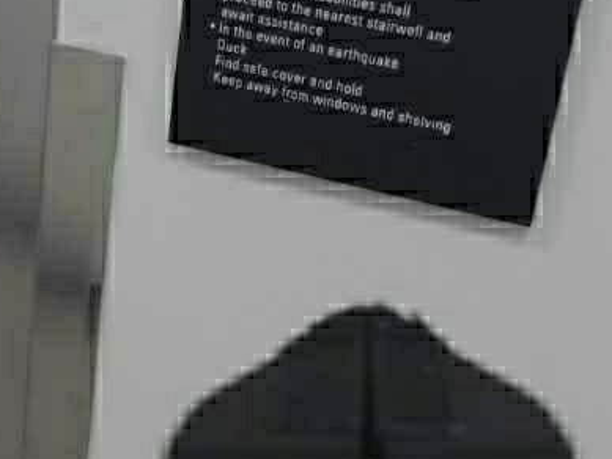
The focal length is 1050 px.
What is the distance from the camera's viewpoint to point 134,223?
23.72 inches

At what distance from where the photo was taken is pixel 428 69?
51.7cm

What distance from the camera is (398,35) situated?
0.519 meters

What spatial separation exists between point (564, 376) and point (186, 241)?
8.64 inches

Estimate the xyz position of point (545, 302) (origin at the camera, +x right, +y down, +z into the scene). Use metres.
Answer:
(0.120, 0.037, 0.521)

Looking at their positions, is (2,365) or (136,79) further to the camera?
(2,365)

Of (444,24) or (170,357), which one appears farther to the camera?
(170,357)

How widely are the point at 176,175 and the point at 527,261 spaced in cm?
19.8

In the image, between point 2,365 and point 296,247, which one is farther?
point 2,365

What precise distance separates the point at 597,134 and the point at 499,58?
0.059 meters

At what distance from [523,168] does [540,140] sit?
0.016m

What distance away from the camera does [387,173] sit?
53.5 cm

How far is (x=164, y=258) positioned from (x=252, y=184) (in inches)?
2.82

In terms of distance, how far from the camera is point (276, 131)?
554mm

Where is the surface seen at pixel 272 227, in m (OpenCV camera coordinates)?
(-0.018, -0.001, 0.570)

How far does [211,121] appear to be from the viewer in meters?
0.568

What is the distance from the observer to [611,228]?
502 mm

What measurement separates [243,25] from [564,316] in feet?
0.723

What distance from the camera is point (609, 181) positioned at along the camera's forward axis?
0.498 metres

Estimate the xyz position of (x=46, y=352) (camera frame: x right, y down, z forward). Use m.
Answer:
(-0.154, 0.074, 0.634)

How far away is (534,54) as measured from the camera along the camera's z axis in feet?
1.630
